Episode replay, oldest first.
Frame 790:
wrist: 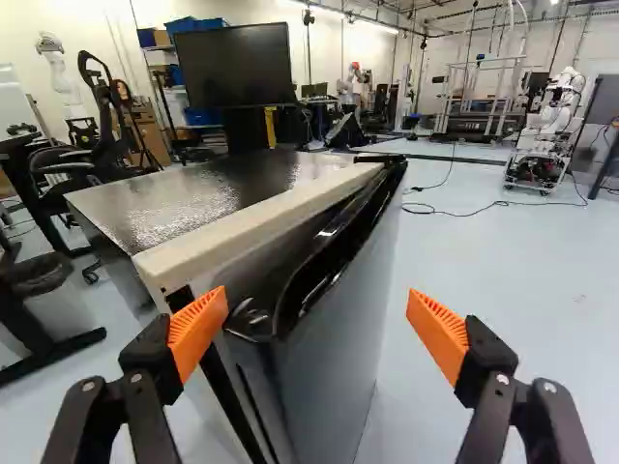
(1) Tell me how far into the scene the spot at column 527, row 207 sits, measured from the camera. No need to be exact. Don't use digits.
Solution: Two hundred nineteen centimetres
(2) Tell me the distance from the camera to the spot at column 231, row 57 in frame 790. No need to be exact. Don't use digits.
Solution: Three hundred twenty-six centimetres
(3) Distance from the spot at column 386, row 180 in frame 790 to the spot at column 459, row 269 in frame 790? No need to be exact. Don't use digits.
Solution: One hundred twenty-nine centimetres
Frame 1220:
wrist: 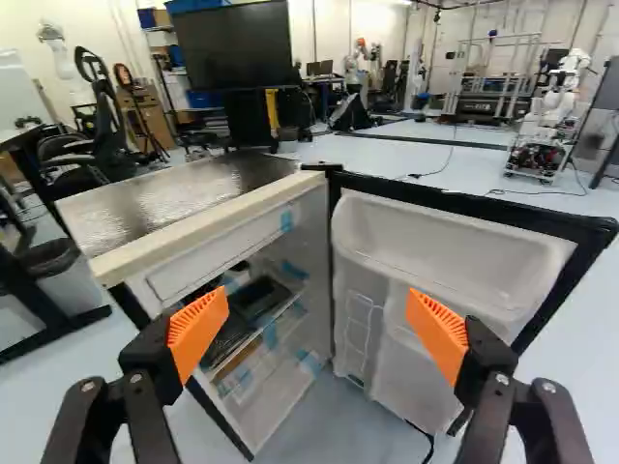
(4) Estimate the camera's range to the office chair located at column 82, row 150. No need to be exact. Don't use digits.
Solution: One hundred twenty-nine centimetres
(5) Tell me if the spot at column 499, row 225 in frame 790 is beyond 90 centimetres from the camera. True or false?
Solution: True
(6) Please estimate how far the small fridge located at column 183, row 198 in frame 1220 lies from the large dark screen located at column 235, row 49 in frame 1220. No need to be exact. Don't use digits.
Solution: Four hundred one centimetres
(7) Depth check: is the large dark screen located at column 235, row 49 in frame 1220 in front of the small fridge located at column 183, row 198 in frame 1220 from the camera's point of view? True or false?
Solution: False
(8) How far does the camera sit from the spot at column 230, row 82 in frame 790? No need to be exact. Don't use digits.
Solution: Three hundred forty-four centimetres
